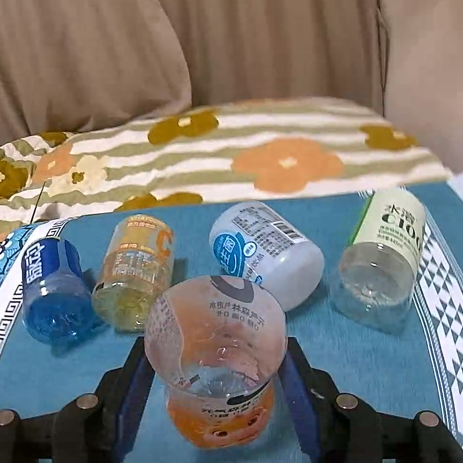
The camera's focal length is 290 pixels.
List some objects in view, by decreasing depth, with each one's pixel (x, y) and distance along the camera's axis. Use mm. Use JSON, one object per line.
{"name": "blue plastic bottle", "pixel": [58, 310], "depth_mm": 208}
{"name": "yellow plastic bottle", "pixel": [138, 265], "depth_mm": 208}
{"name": "white plastic bottle", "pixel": [250, 240], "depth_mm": 200}
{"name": "white plastic bottle", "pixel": [372, 282], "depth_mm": 185}

